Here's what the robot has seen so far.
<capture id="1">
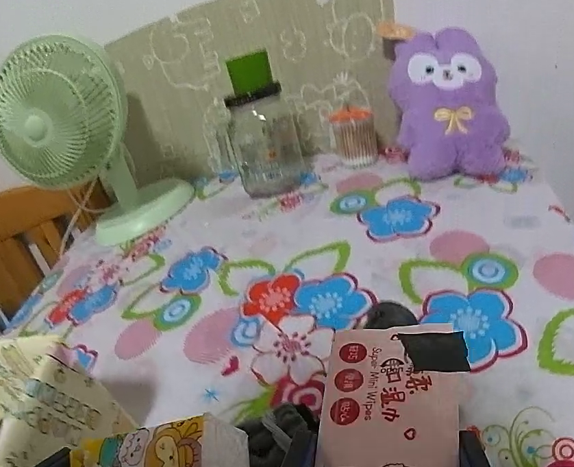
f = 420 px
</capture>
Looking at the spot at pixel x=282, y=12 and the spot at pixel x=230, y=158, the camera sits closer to the spot at pixel x=282, y=12.
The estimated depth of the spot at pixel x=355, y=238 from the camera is 41.1 cm.
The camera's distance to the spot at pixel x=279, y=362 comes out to 29.3 cm.
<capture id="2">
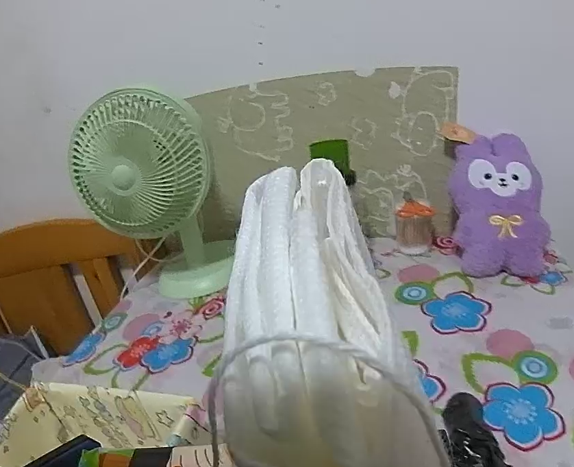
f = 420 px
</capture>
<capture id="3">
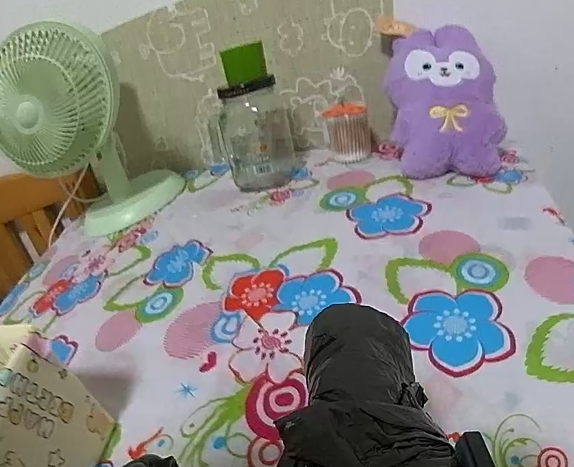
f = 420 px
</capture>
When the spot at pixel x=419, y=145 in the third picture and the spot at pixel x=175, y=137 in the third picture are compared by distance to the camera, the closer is the spot at pixel x=419, y=145 in the third picture.
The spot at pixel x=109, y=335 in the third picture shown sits 36.0 cm from the camera.
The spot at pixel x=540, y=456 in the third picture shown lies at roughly 16.7 cm from the camera.
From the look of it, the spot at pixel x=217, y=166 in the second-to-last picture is 75.5 cm from the camera.
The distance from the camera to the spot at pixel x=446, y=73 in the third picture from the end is 47.1 cm.
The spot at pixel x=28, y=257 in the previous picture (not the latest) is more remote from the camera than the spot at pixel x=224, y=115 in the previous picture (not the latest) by 21.5 cm.
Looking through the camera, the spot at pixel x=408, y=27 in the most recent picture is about 51.9 cm away.
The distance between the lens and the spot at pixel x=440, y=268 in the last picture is 32.5 cm.
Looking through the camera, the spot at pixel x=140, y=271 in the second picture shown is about 83.8 cm away.
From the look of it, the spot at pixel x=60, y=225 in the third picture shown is 82.6 cm from the camera.
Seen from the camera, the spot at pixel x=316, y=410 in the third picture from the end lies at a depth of 24.7 cm.
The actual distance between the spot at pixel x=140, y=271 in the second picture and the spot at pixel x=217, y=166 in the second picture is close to 27.1 cm.
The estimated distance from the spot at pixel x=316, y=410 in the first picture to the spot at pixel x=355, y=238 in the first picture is 20.1 cm.
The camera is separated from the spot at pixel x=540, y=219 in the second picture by 51.2 cm.
